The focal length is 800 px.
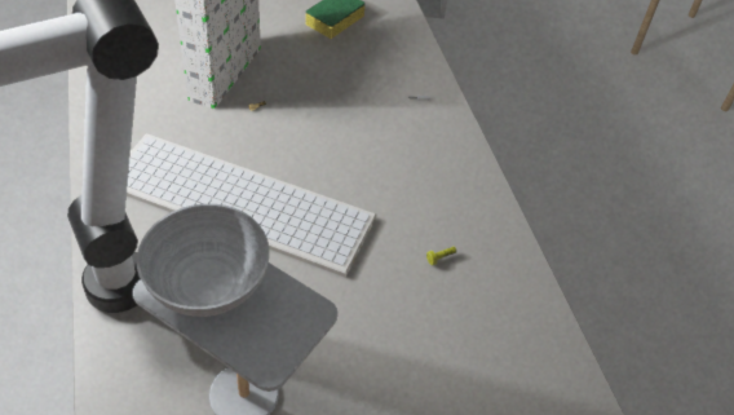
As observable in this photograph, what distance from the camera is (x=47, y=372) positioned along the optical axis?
76.77 inches

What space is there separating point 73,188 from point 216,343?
0.56 meters

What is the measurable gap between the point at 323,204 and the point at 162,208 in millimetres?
262

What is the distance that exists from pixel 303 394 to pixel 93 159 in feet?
1.39

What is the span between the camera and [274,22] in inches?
64.38

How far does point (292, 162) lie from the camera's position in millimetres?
1385

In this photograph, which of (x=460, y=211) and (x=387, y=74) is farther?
(x=387, y=74)

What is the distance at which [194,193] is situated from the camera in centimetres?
130.3

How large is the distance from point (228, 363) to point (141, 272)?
13.8 cm

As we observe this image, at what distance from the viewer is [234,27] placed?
4.666ft

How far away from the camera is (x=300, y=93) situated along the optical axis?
4.922 feet

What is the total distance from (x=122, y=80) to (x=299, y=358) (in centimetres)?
36.9

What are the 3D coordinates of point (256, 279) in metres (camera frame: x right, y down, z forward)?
(-0.126, 0.082, 0.911)

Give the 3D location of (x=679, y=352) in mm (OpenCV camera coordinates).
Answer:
(816, 378, 2111)

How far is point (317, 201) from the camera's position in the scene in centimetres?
131.0

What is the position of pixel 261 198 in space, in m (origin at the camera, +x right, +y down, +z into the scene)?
(-0.173, -0.015, 1.305)

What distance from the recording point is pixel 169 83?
149.4cm

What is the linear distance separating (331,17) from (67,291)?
3.484 feet

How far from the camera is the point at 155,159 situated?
4.411 feet
